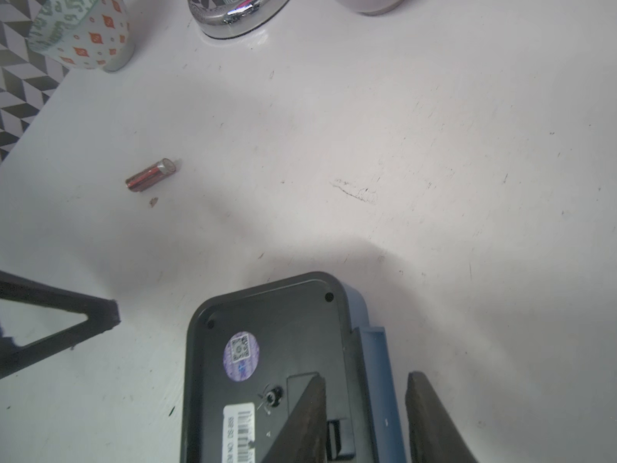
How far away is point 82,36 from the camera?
0.339 metres

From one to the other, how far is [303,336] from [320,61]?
23.5cm

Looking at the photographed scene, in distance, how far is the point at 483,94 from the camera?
17.8 cm

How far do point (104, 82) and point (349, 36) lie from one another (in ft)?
1.147

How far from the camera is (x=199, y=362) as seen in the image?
0.152m

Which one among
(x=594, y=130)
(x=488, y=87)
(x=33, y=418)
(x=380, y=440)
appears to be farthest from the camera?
(x=33, y=418)

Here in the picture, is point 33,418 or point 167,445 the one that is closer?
point 167,445

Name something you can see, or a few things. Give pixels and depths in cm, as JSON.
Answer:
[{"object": "tabletop", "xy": [481, 160], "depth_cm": 16.3}, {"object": "battery", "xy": [150, 174], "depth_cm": 27.5}]

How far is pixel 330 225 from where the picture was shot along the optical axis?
190 mm

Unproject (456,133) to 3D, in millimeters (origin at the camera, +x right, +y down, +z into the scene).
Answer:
(107, -66, 176)

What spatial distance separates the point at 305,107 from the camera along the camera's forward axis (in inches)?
9.43

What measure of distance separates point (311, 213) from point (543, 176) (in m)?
0.155

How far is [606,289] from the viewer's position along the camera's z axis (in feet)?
0.382

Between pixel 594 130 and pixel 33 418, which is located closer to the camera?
pixel 594 130

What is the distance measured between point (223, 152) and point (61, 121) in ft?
1.028

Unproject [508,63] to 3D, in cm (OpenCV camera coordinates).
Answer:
(14.9, -11.7, 17.9)

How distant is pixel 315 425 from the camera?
74 millimetres

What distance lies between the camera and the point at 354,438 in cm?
10.6
